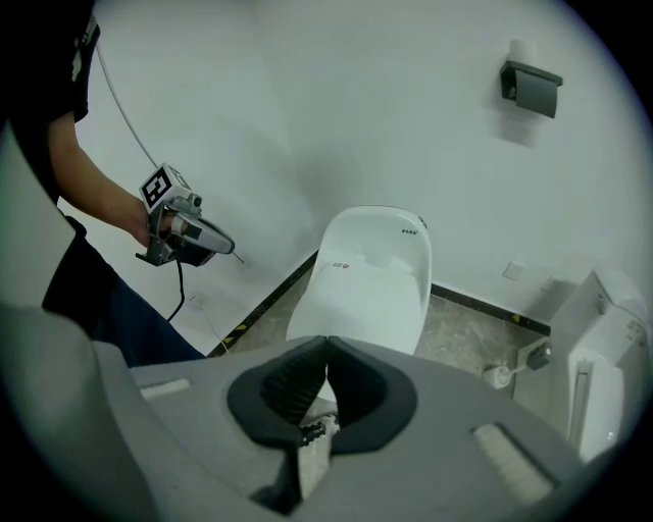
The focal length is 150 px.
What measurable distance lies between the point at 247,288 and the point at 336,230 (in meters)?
0.703

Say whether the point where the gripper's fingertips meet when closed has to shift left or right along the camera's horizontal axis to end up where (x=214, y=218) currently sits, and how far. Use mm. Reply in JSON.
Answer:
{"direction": "left", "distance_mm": 556}

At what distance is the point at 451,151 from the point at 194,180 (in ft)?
3.539

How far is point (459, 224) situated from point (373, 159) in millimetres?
485

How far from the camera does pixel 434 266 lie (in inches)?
29.84

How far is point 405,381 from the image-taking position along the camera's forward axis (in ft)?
0.181

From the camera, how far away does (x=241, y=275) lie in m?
0.869

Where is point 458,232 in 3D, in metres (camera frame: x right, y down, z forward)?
(0.598, -0.122, 0.569)

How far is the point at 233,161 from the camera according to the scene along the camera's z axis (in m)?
0.645

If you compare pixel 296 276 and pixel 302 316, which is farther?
pixel 296 276

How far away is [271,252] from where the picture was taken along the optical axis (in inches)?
39.52

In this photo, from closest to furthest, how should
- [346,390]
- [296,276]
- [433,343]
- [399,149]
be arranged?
[346,390] → [399,149] → [433,343] → [296,276]

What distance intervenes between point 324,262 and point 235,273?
22.87 inches

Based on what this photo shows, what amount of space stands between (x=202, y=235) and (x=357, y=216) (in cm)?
46.5

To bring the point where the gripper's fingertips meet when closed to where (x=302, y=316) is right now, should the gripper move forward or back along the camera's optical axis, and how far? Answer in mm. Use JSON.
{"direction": "forward", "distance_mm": 365}

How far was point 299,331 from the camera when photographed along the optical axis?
0.434 metres

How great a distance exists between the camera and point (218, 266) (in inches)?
29.40

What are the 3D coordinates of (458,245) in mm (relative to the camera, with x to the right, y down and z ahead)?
(626, -70, 599)

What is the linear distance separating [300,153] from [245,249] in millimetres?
677

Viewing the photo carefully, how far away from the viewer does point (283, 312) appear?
1.036 metres

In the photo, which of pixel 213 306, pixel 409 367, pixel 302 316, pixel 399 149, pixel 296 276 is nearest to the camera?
pixel 409 367

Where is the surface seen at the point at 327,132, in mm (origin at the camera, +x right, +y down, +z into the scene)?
(4, -653, 655)

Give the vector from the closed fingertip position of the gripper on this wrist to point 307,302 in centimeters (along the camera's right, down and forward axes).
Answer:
(-5.6, 8.9, 40.0)

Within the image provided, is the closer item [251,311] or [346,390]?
[346,390]

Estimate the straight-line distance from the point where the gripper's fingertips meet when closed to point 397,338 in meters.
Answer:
0.349

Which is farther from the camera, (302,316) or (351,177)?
(351,177)

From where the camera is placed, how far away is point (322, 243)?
607mm
